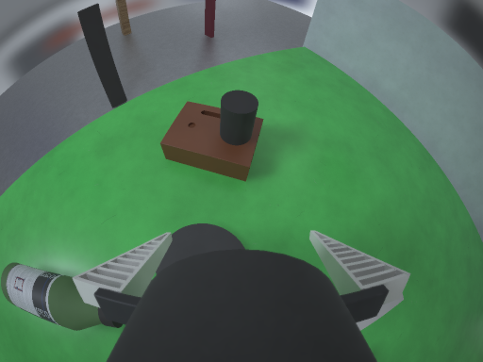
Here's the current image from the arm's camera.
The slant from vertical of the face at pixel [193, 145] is 89 deg.
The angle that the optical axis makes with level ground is 62 deg.
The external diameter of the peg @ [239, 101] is 3.7cm.
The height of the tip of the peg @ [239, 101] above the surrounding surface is 4.7cm.
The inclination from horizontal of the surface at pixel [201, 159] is 90 deg.
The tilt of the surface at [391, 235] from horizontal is 0 deg.
